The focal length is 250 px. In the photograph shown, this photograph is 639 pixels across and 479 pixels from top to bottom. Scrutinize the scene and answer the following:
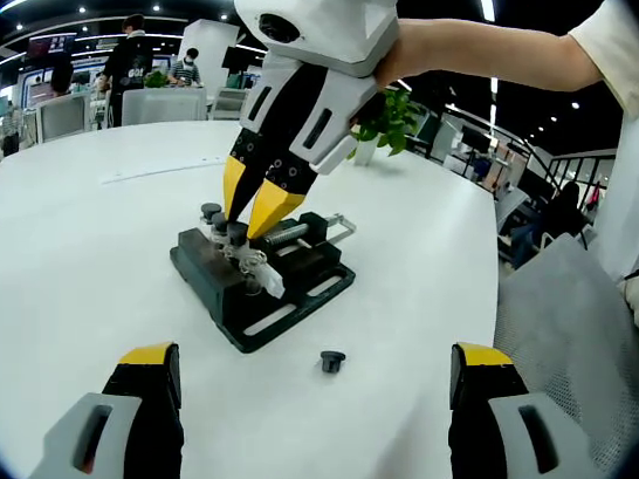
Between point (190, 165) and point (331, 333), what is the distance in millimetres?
444

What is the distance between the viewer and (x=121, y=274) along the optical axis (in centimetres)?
18.1

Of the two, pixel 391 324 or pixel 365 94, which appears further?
pixel 391 324

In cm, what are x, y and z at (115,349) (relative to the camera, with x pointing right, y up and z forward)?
(-15.1, -8.2, 12.2)

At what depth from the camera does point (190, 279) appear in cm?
19.5

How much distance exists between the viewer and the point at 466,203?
32.59 inches

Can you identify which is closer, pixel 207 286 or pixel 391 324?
pixel 207 286

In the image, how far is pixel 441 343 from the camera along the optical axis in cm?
21.6

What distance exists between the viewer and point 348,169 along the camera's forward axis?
0.71m

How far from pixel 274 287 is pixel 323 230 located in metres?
0.11

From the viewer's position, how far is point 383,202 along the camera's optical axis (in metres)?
0.54

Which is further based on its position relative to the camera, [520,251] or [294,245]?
[520,251]

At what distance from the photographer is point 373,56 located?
0.10 m

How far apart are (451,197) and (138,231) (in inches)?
36.82

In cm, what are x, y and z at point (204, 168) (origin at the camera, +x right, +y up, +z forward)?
(-23.9, 14.9, 45.8)

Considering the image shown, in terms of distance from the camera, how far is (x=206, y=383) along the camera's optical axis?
0.13 m

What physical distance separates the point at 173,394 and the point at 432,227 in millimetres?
519

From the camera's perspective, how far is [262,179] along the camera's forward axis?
178 millimetres

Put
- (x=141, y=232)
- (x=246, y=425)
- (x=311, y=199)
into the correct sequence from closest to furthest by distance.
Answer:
1. (x=246, y=425)
2. (x=141, y=232)
3. (x=311, y=199)

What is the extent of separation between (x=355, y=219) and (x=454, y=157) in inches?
181.25

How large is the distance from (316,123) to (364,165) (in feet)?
2.35

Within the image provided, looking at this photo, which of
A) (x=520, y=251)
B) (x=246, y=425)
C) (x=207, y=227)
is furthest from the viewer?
(x=520, y=251)

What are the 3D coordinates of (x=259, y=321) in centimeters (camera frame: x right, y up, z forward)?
(-5.0, -6.8, 19.2)
